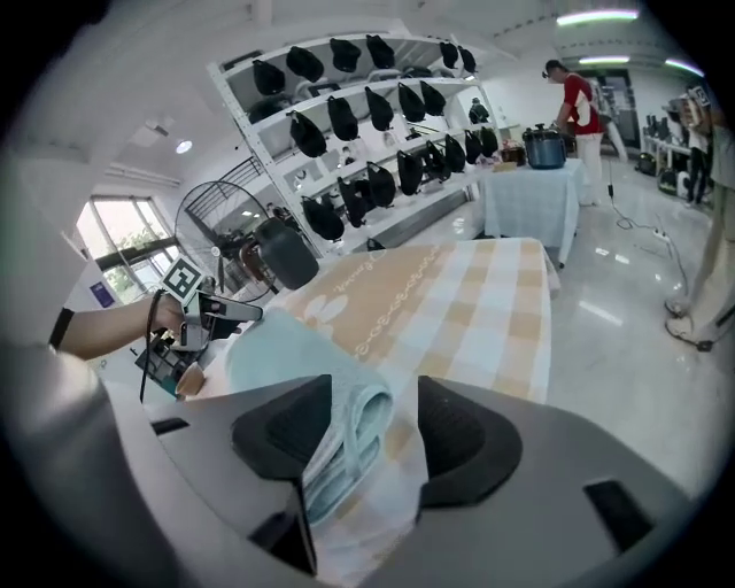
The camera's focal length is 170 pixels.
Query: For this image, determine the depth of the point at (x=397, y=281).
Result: Depth: 30.2 cm.
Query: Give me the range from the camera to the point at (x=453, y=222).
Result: About 170.8 cm.
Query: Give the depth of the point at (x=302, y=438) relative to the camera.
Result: Approximately 6.4 cm.
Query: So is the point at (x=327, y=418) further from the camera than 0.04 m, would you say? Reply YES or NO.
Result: YES
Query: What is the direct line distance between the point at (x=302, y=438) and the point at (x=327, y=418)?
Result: My estimate is 2.5 cm.
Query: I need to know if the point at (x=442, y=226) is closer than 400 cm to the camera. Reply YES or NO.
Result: YES
